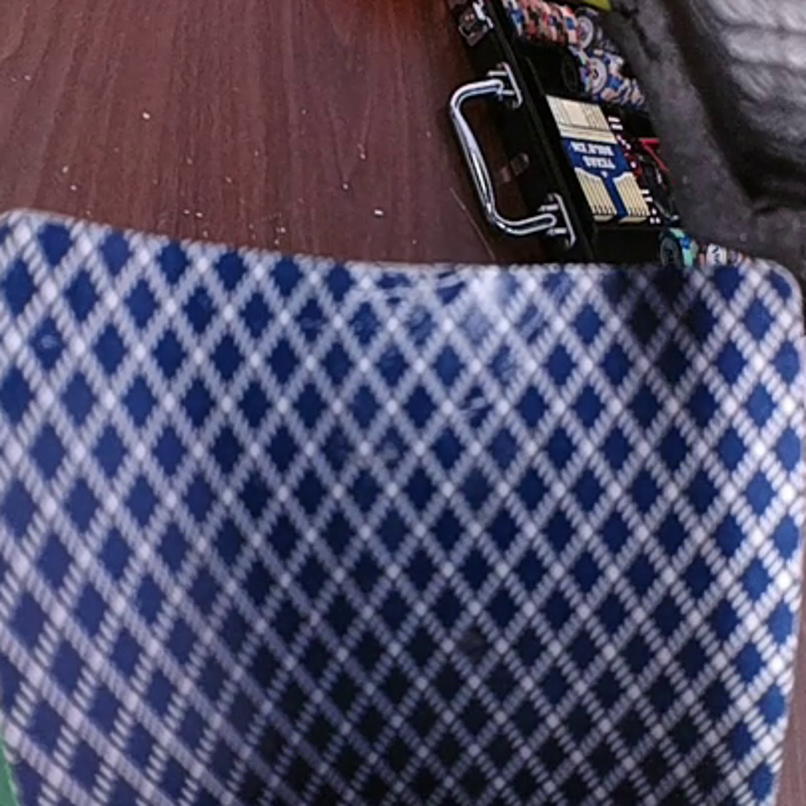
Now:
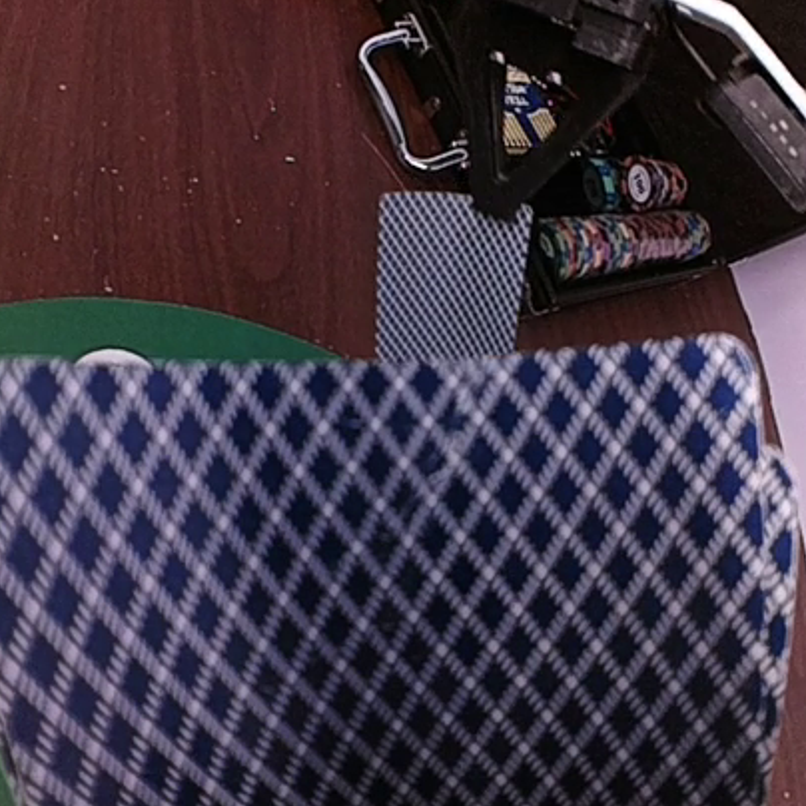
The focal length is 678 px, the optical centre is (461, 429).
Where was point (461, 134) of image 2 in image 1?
[550, 198]
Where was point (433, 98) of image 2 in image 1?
[522, 155]
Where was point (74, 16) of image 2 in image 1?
[160, 37]
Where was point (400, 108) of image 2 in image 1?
[489, 165]
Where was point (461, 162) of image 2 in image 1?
[549, 229]
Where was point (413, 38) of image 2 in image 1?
[507, 91]
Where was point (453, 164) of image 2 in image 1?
[541, 230]
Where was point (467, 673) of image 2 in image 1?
moved
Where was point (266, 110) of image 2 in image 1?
[356, 157]
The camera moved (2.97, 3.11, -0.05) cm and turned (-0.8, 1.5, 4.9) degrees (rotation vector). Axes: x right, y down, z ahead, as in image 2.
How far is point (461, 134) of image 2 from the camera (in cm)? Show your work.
Same point in image 1: (550, 198)
Lens distortion: too large to triangulate
Depth ~ 37.2 cm
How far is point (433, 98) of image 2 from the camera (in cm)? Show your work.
Same point in image 1: (522, 155)
Lens distortion: too large to triangulate
Depth ~ 38.4 cm
